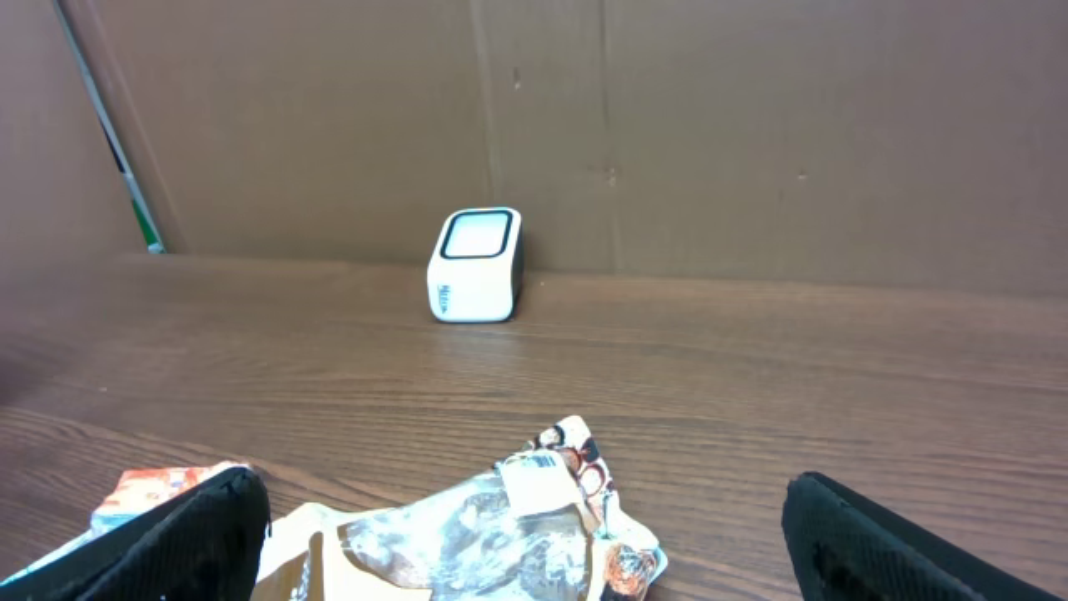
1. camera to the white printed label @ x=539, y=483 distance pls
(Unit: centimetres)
31 cm
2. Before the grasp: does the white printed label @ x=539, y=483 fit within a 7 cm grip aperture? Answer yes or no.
yes
